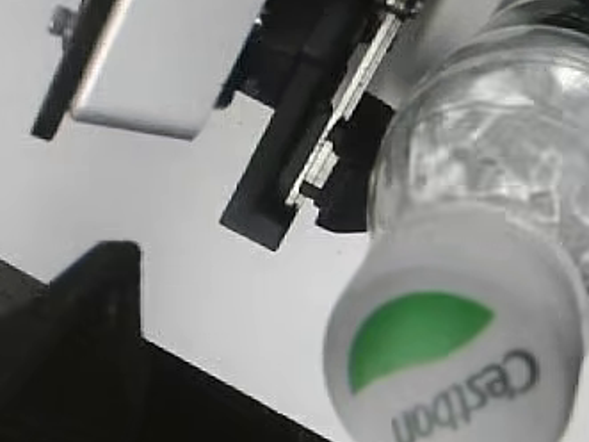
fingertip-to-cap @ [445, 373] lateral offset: right: 0.006 m
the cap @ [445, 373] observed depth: 0.099 m
